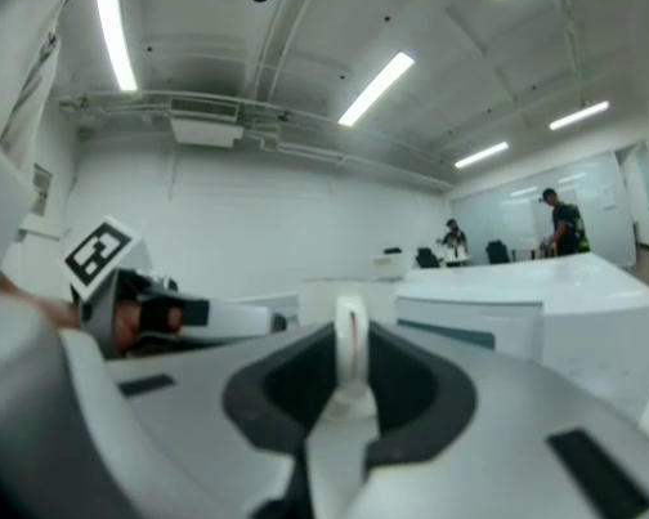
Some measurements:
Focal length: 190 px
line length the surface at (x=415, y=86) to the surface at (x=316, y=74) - 1.68 m
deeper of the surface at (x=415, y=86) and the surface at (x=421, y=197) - the surface at (x=421, y=197)
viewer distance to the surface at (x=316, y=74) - 2.10 m
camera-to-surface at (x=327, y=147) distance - 3.20 m
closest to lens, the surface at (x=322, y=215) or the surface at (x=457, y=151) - the surface at (x=322, y=215)
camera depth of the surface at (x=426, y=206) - 4.63 m
